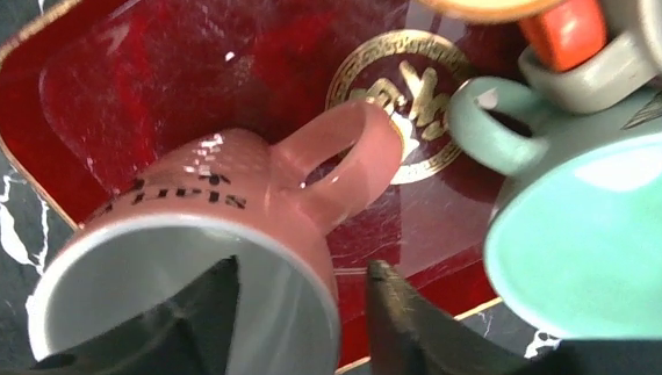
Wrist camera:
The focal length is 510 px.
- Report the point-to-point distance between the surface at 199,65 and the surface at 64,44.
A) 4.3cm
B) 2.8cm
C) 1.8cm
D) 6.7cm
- A
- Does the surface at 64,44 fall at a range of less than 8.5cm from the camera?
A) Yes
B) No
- B
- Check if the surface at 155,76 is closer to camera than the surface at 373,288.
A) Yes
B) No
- B
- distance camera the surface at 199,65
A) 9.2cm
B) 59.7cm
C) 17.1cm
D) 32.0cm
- C
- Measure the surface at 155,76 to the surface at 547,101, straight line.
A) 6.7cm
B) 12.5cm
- B
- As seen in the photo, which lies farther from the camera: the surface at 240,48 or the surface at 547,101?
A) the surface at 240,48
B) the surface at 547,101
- A
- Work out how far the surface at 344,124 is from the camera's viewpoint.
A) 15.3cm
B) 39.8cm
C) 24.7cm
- A
